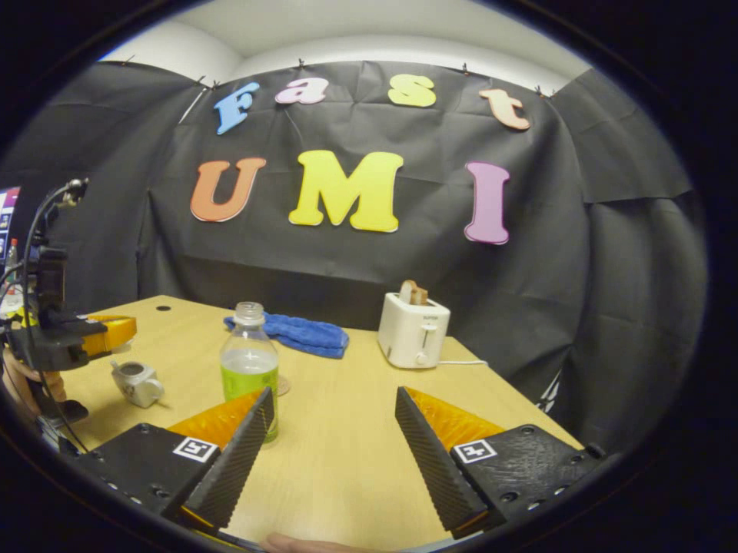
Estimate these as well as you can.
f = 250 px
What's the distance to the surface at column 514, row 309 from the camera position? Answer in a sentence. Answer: Looking through the camera, the surface at column 514, row 309 is about 68.5 centimeters away.
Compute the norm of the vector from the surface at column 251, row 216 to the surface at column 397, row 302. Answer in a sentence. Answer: As the crow flies, the surface at column 251, row 216 to the surface at column 397, row 302 is 60.4 centimeters.
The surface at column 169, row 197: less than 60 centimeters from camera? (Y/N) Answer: N
